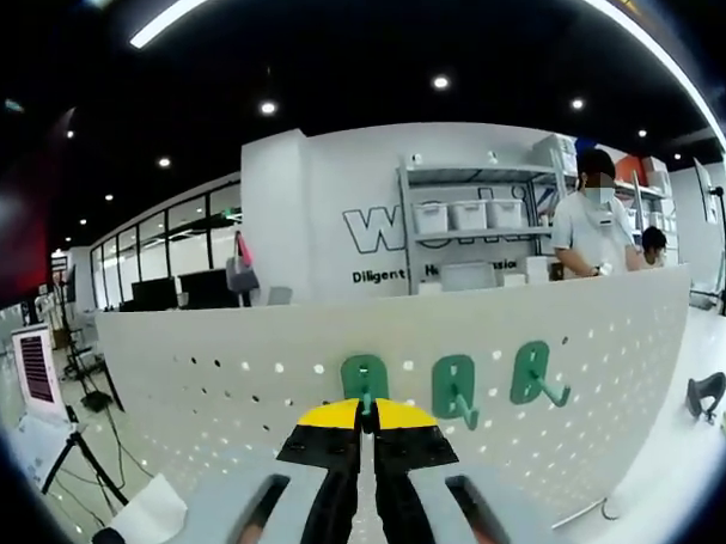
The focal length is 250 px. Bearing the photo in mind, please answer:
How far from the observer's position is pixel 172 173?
2960 mm

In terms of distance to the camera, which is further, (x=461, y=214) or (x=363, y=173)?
(x=363, y=173)

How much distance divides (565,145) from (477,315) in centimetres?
290.4

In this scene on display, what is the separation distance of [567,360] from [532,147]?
3.14 meters

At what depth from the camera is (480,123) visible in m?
2.33

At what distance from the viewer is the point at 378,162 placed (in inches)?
97.68

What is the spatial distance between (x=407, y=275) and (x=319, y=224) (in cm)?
104.6

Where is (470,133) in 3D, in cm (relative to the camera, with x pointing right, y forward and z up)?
(119.6, 235.3, 157.7)

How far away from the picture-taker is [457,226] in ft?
6.35

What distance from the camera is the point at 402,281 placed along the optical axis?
2552 millimetres

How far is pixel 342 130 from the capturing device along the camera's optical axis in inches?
98.66

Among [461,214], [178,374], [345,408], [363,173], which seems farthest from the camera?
[363,173]

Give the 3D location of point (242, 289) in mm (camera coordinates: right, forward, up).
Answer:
(-1204, 2316, -170)

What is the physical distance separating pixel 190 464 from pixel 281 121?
125.28 inches

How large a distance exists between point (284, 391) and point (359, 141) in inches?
109.74

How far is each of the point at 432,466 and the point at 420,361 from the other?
0.08m

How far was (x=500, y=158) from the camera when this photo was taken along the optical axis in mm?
2327

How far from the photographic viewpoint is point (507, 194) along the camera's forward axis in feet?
7.67

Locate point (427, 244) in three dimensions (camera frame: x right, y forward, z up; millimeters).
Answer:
(644, 2465, 278)

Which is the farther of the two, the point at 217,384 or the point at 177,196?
the point at 177,196

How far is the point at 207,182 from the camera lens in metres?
3.26

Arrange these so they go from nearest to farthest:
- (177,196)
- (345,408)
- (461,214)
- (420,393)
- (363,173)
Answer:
(345,408)
(420,393)
(461,214)
(363,173)
(177,196)

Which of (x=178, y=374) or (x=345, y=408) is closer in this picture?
(x=345, y=408)
